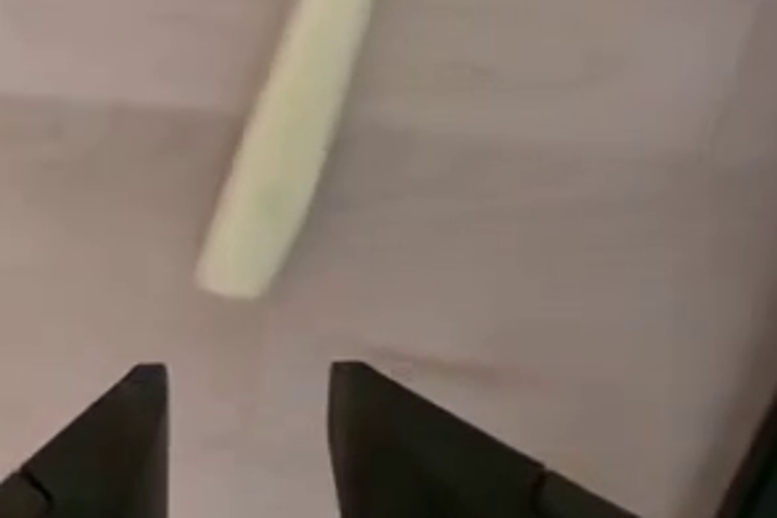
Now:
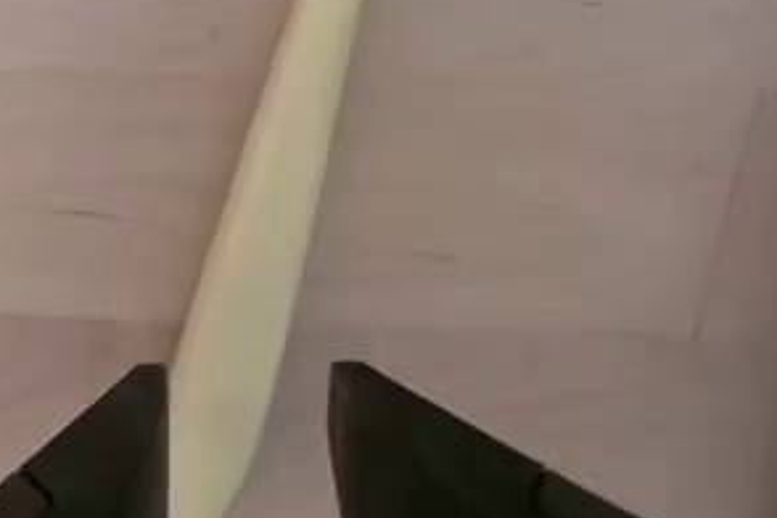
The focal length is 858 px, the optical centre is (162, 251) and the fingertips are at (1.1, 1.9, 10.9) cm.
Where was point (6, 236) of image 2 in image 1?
[106, 35]
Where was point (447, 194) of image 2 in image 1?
[492, 9]
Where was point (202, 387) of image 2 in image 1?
[251, 182]
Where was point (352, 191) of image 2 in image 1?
[405, 4]
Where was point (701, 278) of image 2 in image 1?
[723, 100]
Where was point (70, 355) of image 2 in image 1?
[152, 141]
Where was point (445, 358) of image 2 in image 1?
[474, 162]
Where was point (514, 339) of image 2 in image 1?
[539, 148]
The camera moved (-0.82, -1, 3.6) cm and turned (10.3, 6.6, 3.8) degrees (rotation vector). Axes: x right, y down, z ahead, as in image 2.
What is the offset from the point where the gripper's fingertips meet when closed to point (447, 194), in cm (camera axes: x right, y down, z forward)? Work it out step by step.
Same point in image 1: (492, 9)
Lens distortion: small
Without the rotation = (492, 9) rotated by (-10.3, -6.6, -3.8) degrees = (363, 158)
Shift in x = 363 - 447 = -84 px
Pixels from centre = 363 - 162 = 201 px
Depth = (focal length * move right - pixels from centre * move ahead) / shift = (858 * (-0.82) - 201 * 3.6) / (-84) = (-703.56 - 723.6) / (-84) = -1427.16 / (-84) = 17.0 cm
Right of the camera = (x - centre x) * depth / focal length = (447 - 162) * 17.0 / 858 = 5.6 cm
Down from the camera = (y - centre y) * depth / focal length = (194 - 251) * 17.0 / 858 = -1.1 cm
Offset = (right, down, depth) - fingertips = (5.6, -1.1, 17.0) - (1.1, 1.9, 10.9) = (4.5, -3.0, 6.1) cm
Is that point where the fingertips would close? no
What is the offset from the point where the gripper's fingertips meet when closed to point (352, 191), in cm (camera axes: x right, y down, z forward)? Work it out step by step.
Same point in image 1: (405, 4)
Lens distortion: small
Without the rotation = (405, 4) rotated by (-10.3, -6.6, -3.8) degrees = (284, 157)
Shift in x = 284 - 352 = -68 px
Pixels from centre = 284 - 162 = 122 px
Depth = (focal length * move right - pixels from centre * move ahead) / shift = (858 * (-0.82) - 122 * 3.6) / (-68) = (-703.56 - 439.2) / (-68) = -1142.76 / (-68) = 16.8 cm
Right of the camera = (x - centre x) * depth / focal length = (352 - 162) * 16.8 / 858 = 3.7 cm
Down from the camera = (y - centre y) * depth / focal length = (191 - 251) * 16.8 / 858 = -1.2 cm
Offset = (right, down, depth) - fingertips = (3.7, -1.2, 16.8) - (1.1, 1.9, 10.9) = (2.6, -3.1, 5.9) cm
Is that point where the fingertips would close? no
